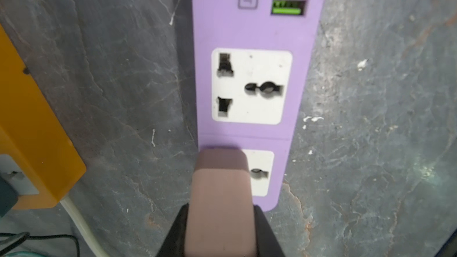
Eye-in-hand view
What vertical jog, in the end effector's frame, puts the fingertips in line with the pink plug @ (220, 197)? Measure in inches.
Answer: 0.8 up
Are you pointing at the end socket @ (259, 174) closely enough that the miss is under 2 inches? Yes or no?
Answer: yes
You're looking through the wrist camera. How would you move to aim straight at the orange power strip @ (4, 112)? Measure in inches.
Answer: 4.9 to the left, then 1.3 up
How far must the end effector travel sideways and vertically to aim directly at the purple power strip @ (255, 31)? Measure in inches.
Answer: 0.6 to the right, then 3.0 up
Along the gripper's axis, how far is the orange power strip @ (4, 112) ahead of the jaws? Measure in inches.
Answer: 1.5
